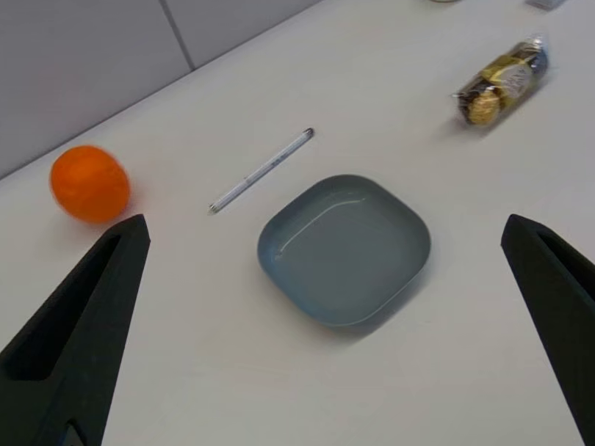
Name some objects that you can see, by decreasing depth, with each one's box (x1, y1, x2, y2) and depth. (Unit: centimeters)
gold wrapped chocolate pack: [454, 36, 548, 125], 45.6 cm
orange ball: [50, 146, 130, 223], 45.4 cm
gray square plate: [258, 175, 430, 327], 42.9 cm

